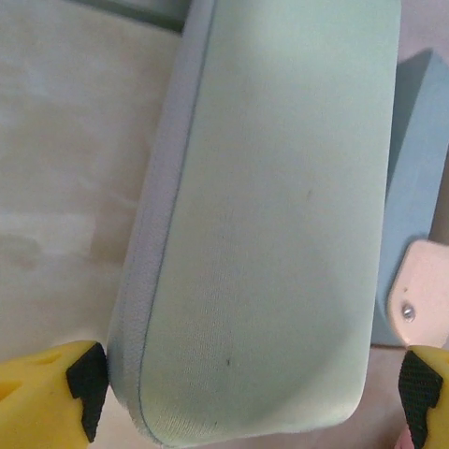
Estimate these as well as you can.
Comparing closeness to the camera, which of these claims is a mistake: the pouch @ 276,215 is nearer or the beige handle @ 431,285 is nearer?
the beige handle is nearer
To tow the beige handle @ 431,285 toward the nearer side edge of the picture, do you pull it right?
yes
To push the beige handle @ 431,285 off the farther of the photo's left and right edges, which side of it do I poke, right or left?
right
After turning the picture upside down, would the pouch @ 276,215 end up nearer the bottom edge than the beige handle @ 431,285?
yes
